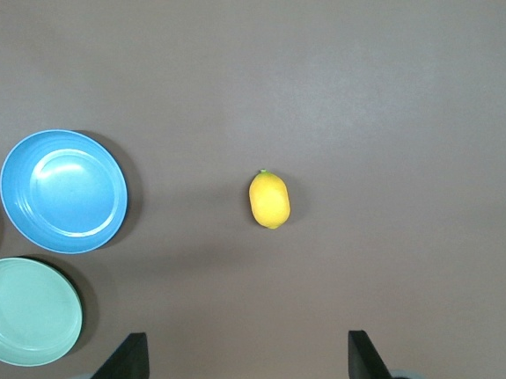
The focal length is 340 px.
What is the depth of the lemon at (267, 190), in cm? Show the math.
Physical size ~ 8.8 cm
Edges: (264, 170), (274, 227)
Size in the image = sqrt((274 - 264)**2 + (227 - 170)**2) = 58 px
Depth = focal length * physical size / size in the image = 340 * 8.8 / 58 = 51.6 cm
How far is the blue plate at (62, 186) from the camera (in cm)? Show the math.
Physical size ~ 19.9 cm
Edges: (16, 144), (110, 238)
Size in the image = sqrt((110 - 16)**2 + (238 - 144)**2) = 133 px
Depth = focal length * physical size / size in the image = 340 * 19.9 / 133 = 50.9 cm
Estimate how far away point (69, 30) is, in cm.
51.3
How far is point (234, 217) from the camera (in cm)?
56.6
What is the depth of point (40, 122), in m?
0.538
